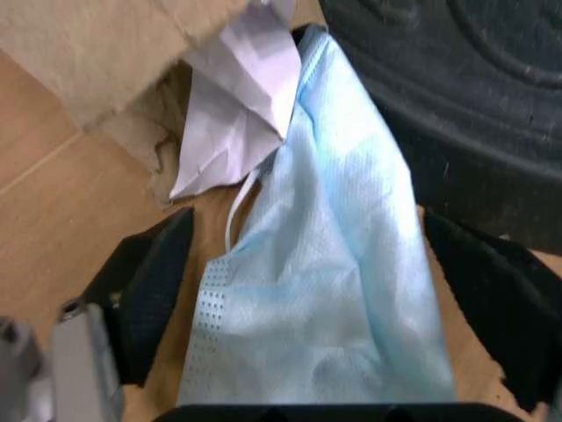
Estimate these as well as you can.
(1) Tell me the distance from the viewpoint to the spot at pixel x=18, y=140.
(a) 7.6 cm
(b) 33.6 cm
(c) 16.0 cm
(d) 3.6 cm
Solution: c
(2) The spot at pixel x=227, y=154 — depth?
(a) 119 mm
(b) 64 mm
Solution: a
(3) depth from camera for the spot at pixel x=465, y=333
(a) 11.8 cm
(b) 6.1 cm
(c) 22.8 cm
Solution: a
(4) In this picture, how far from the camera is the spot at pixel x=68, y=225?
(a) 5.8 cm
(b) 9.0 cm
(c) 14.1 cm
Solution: c
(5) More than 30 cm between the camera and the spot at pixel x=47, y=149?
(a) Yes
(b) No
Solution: b
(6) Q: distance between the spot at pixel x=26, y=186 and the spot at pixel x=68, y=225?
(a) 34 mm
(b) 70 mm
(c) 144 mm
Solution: a
